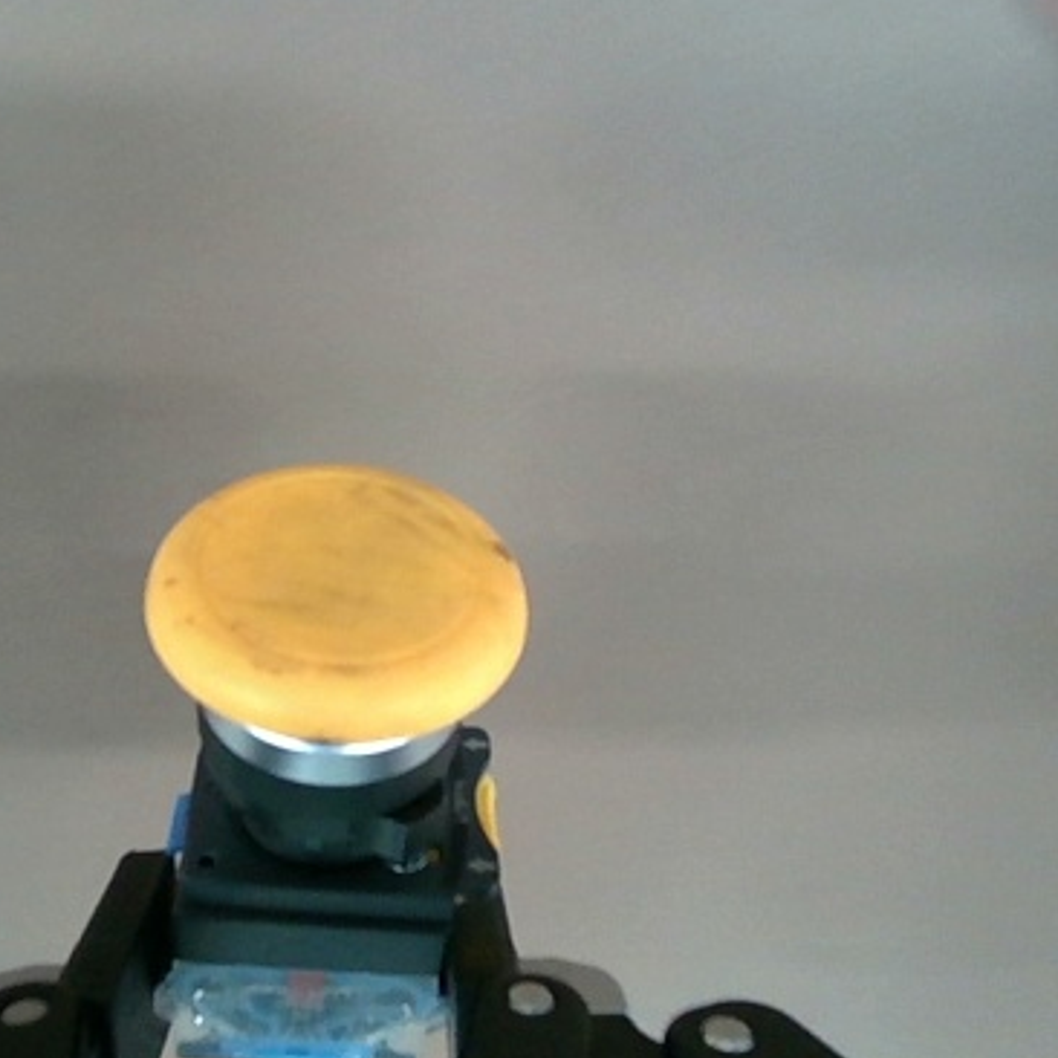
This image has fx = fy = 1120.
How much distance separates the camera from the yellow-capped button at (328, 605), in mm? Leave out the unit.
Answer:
111
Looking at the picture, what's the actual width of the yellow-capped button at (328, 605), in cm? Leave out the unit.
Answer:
3.8
